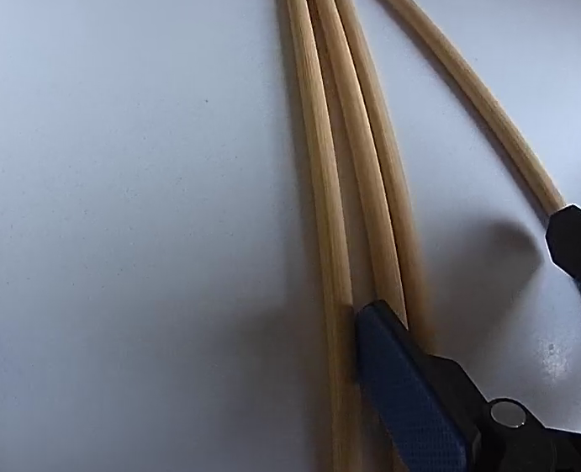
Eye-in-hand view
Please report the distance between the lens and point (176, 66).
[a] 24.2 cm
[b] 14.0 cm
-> [b]
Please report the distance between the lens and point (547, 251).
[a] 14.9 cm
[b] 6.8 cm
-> [a]
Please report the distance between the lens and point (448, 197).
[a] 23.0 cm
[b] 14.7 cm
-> [b]
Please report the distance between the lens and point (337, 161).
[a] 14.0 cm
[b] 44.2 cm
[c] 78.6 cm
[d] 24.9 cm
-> [a]
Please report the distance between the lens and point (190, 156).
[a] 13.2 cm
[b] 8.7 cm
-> [a]
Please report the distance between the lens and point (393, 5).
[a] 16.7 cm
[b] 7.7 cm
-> [a]
